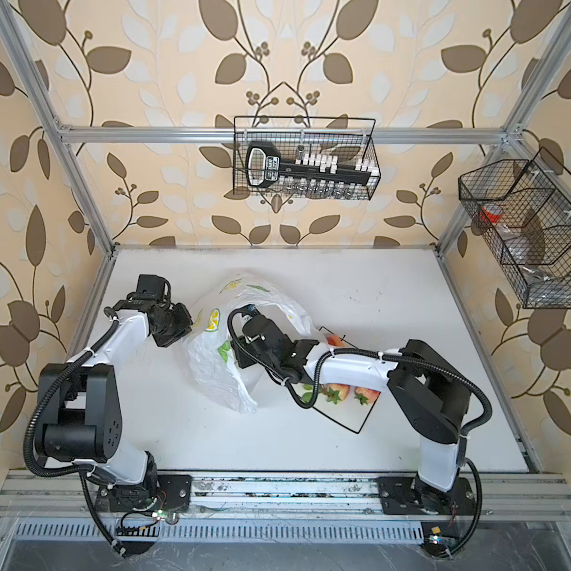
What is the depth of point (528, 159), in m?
0.840
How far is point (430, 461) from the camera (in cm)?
59.1
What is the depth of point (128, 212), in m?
1.160
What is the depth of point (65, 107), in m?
0.905
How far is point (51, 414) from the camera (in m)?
0.453
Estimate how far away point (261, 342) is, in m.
0.696
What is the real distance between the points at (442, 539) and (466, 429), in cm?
36.5
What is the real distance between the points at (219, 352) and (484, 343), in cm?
82.1
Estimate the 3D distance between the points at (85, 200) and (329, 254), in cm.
81.7
